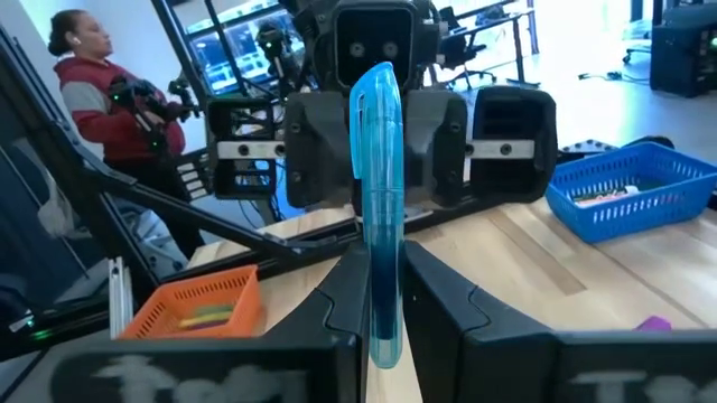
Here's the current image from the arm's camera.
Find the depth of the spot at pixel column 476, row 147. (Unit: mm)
Around 193 mm.
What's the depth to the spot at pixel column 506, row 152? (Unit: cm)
19.4 cm, roughly.
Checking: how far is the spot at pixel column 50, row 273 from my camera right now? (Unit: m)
I'd estimate 2.535 m.
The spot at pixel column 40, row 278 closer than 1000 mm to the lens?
no
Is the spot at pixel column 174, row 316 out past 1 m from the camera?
no
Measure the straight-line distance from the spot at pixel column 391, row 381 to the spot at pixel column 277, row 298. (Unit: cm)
My estimate is 22.3 cm.
